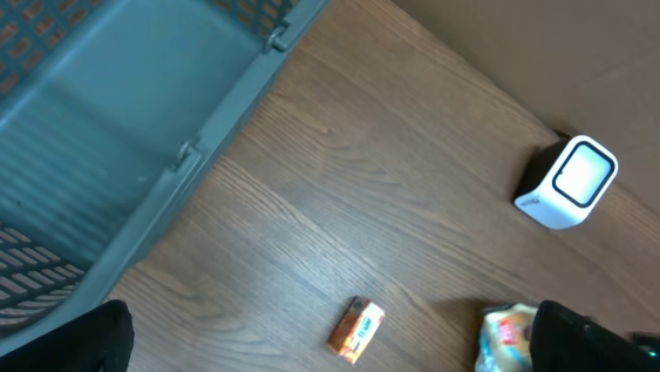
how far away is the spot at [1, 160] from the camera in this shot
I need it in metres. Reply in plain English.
I'd estimate 0.434 m.
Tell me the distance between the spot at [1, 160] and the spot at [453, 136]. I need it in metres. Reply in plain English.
approx 0.606 m
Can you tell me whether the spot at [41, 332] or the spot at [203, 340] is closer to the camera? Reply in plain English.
It's the spot at [41, 332].
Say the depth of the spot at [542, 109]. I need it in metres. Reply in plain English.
It's roughly 0.645 m from the lens.
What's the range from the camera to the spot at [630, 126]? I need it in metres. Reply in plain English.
I'd estimate 0.576 m.
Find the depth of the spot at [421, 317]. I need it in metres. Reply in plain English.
It's 0.535 m away.
